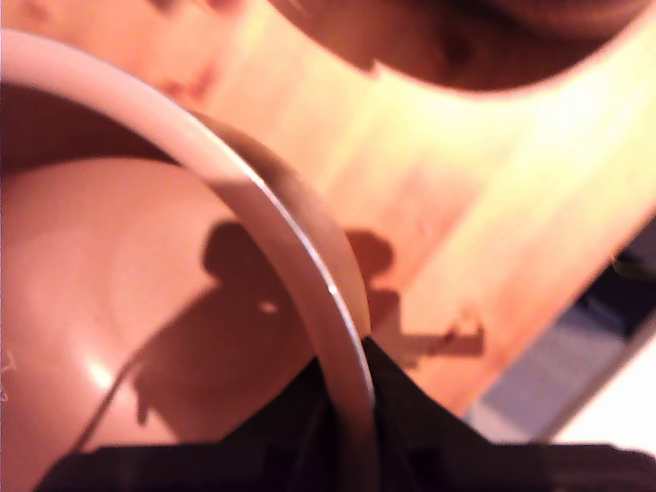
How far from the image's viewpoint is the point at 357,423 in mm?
101

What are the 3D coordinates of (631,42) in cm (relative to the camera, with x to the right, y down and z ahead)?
(17.9, -12.1, 27.7)

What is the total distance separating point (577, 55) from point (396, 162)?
0.126 metres

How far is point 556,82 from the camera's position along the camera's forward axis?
291 millimetres

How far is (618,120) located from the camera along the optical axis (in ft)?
0.948

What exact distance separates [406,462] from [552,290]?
28.2 cm

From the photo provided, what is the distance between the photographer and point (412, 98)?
0.312 m

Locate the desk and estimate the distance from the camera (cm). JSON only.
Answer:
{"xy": [492, 204], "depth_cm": 31.5}

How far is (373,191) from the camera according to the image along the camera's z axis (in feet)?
1.089

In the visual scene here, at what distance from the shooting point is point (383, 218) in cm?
33.5

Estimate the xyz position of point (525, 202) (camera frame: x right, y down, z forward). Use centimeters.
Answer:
(12.9, -2.8, 31.1)

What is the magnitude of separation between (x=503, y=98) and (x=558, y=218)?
0.087 metres

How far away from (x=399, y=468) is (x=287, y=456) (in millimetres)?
23

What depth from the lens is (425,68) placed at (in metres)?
0.306

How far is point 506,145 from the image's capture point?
12.02 inches
